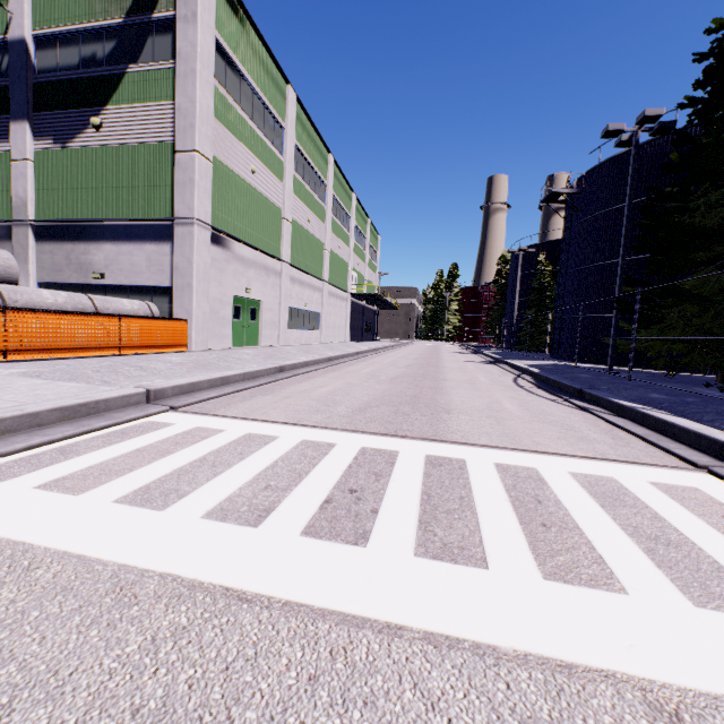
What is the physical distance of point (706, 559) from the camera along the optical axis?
2242 mm

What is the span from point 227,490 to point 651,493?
3.62 m

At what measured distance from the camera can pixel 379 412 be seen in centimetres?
588

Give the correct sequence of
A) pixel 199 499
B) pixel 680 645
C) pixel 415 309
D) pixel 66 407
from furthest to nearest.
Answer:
pixel 415 309
pixel 66 407
pixel 199 499
pixel 680 645

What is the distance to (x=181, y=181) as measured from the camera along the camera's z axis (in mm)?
13836

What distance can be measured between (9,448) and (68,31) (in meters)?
20.2

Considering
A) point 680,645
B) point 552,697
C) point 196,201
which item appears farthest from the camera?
point 196,201

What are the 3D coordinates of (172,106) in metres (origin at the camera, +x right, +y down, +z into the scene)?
(-7.29, -9.82, 13.93)

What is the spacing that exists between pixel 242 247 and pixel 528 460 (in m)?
16.9

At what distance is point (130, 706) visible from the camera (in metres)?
1.20

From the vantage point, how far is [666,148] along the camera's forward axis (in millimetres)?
18656

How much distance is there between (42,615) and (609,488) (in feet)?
13.1

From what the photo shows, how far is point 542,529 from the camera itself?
2482mm

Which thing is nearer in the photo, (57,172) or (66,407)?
(66,407)

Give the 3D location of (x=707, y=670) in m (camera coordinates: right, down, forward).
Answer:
(1.40, 1.25, 1.46)

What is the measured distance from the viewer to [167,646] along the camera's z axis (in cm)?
143

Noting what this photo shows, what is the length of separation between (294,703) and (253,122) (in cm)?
2150

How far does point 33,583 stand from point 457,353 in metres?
28.6

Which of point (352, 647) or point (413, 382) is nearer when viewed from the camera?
point (352, 647)

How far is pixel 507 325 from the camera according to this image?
4619cm

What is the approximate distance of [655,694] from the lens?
1.35 meters

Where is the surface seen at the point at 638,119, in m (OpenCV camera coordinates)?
(10.63, -9.33, 13.91)
